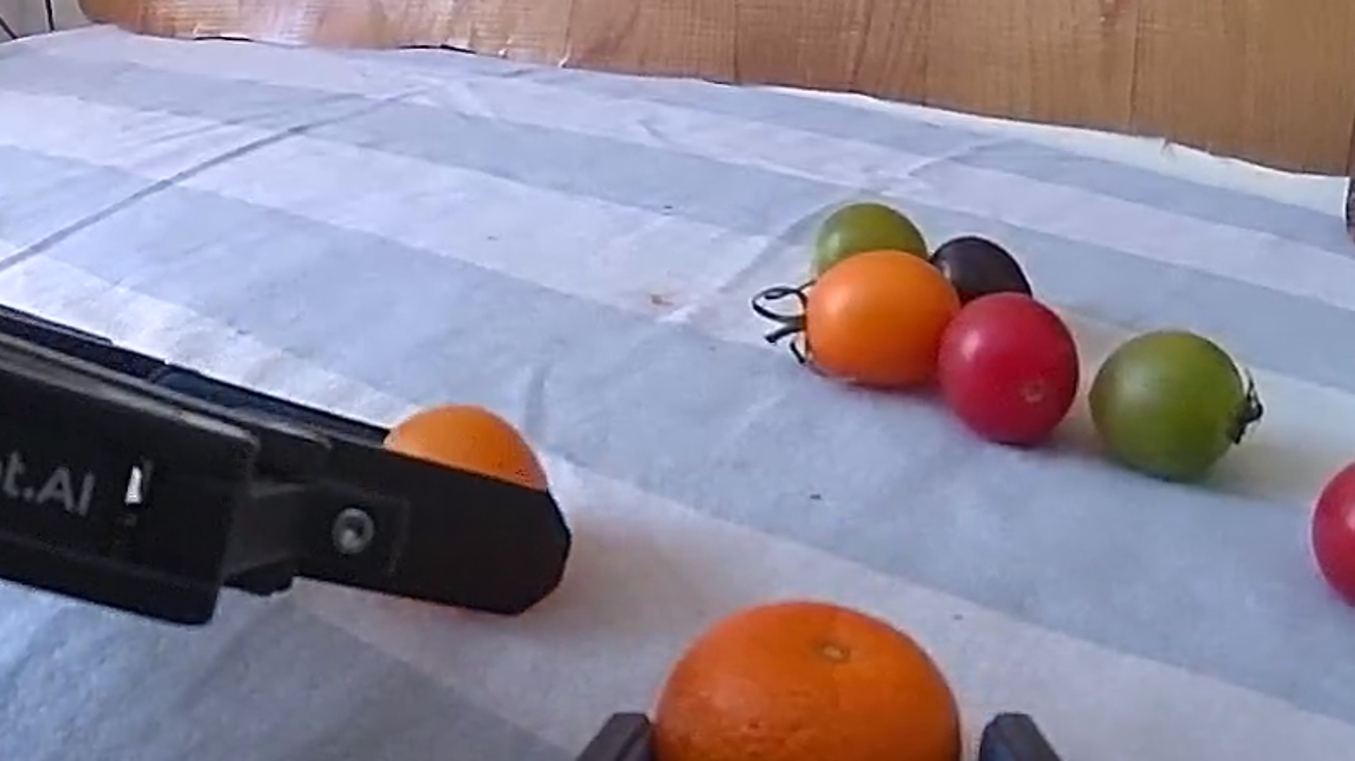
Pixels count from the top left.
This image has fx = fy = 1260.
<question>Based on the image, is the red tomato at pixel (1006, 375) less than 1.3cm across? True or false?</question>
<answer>false</answer>
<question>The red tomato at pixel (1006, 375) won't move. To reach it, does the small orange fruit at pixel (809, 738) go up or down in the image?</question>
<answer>up</answer>
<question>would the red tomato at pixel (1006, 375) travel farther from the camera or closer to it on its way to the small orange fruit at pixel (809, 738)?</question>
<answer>closer</answer>
